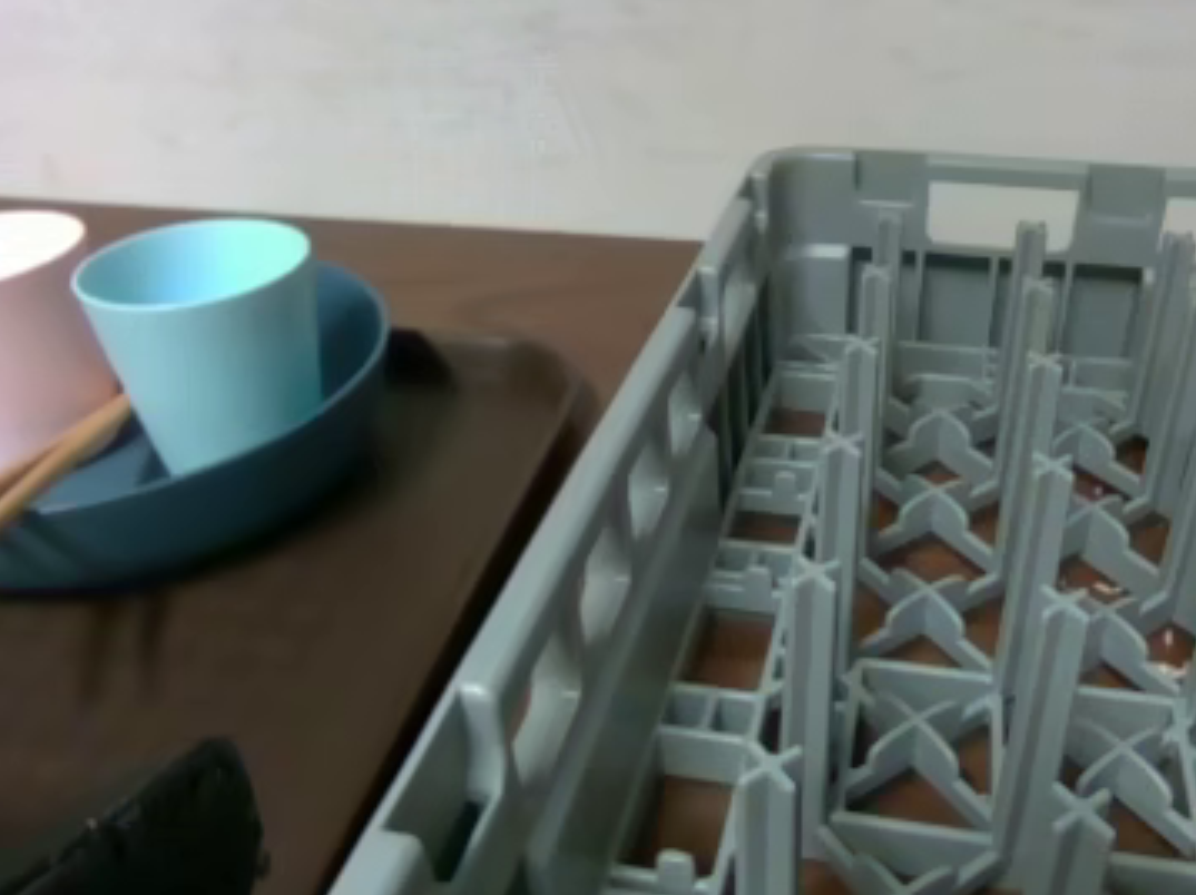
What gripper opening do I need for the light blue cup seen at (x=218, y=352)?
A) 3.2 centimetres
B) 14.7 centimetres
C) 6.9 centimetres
C
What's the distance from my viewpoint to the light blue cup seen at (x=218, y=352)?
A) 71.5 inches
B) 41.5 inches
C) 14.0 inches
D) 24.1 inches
C
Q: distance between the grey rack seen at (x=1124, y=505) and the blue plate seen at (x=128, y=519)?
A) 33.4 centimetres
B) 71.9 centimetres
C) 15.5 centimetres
A
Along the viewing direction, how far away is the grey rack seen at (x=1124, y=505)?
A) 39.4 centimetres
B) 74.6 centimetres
A
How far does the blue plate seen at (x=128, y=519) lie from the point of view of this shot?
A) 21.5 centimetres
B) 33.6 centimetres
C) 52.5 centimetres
B
